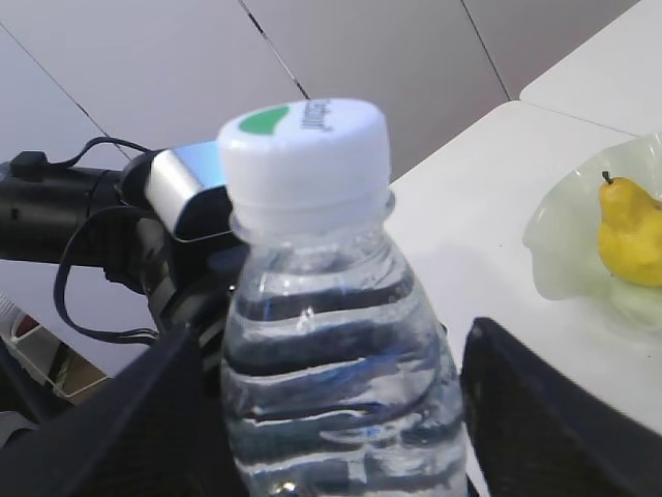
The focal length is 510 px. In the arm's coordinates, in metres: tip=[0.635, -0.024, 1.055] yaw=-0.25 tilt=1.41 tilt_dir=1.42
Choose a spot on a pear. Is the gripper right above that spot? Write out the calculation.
Pear: at (630, 233)
Where the gripper would land: (328, 335)
Gap right in the image ≈ 0.135 m
Gap up in the image ≈ 0.237 m
Image right, in the arm's axes = (cos(yaw), sin(yaw)) = (cos(-0.25), sin(-0.25)) = (0.969, -0.247)
Image up, in the arm's axes = (-sin(yaw), cos(yaw)) = (0.247, 0.969)
Move = gap right × image right + gap up × image up = 0.135 × (0.969, -0.247) + 0.237 × (0.247, 0.969) = (0.189, 0.196) m
Target = tip + move = (0.635, -0.024) + (0.189, 0.196) = (0.824, 0.172) m
Length of the move = √(0.189² + 0.196²) = 0.272 m
Lined up (within 0.02 m)? 0.272 ≥ 0.02, so no
